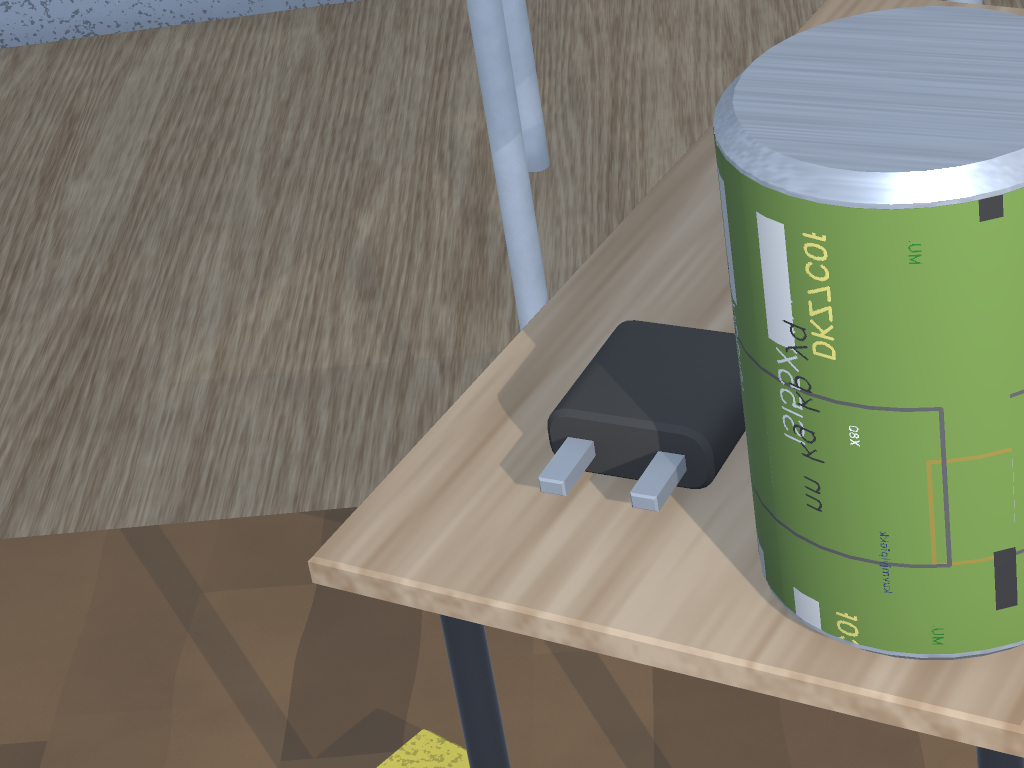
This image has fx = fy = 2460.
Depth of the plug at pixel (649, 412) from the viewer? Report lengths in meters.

0.54

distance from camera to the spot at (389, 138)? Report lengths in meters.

2.57

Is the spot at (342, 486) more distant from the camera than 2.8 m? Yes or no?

No

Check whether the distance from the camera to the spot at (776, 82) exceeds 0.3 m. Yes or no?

Yes

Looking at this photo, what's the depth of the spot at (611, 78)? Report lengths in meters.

2.62

